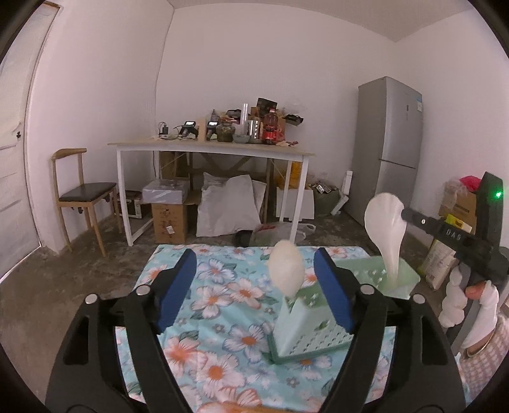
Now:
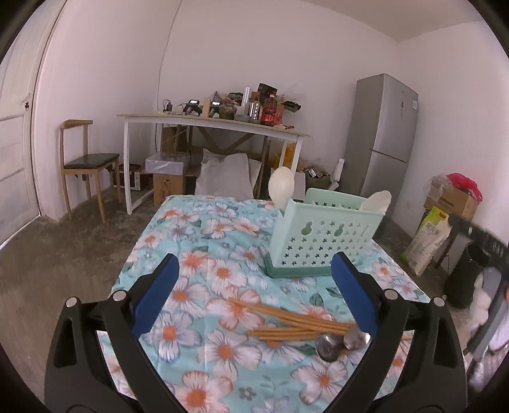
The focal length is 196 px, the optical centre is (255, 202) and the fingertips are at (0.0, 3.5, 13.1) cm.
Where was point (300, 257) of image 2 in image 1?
[312, 344]
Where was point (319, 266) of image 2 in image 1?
[336, 345]
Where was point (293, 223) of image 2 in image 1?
[304, 325]
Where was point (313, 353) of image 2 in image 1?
out of view
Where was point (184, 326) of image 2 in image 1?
out of view
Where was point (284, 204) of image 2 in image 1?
[291, 295]
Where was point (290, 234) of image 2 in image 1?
[300, 333]
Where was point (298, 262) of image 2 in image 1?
[310, 348]
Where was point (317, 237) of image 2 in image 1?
[334, 328]
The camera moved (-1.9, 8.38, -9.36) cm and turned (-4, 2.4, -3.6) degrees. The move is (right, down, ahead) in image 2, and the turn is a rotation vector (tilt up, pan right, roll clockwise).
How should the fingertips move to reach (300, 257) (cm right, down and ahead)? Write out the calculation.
Match in image 1: (312, 344)
Lens distortion: too large to triangulate
Depth by eye ≈ 29.9 cm
Right of the camera ≈ 7.1 cm
Down from the camera ≈ 8.8 cm
Offset = (right, down, depth) - fingertips = (7.1, 8.8, 29.9) - (0.0, 3.5, 13.1) = (7.1, 5.3, 16.8) cm
Is that point where the fingertips would close? no
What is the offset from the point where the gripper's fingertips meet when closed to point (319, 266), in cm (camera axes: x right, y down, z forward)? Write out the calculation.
Match in image 1: (336, 345)
Lens distortion: too large to triangulate
Depth by eye ≈ 31.9 cm
Right of the camera ≈ 11.2 cm
Down from the camera ≈ 11.3 cm
Offset = (right, down, depth) - fingertips = (11.2, 11.3, 31.9) - (0.0, 3.5, 13.1) = (11.2, 7.8, 18.8) cm
Is that point where the fingertips would close? no
